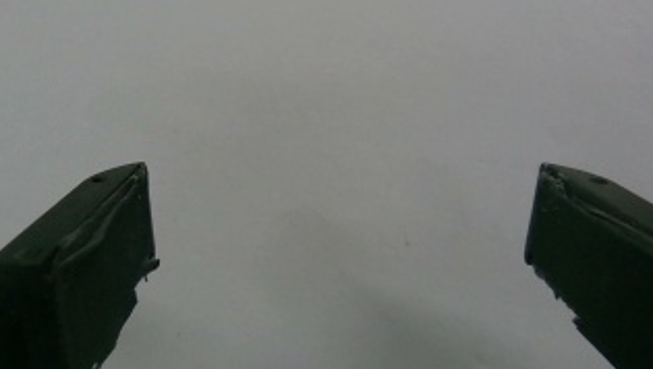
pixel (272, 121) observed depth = 17 cm
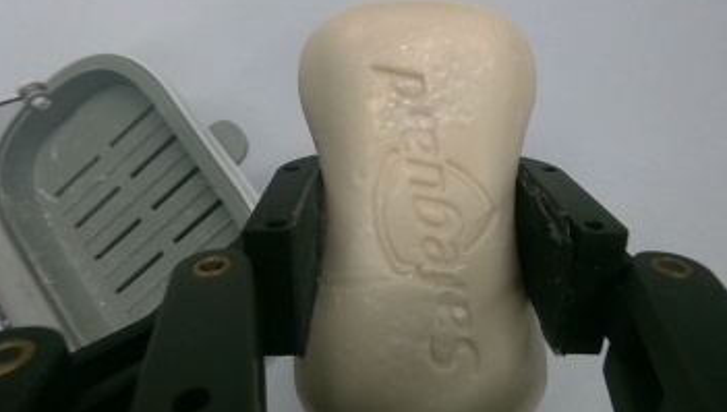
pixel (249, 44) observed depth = 23 cm
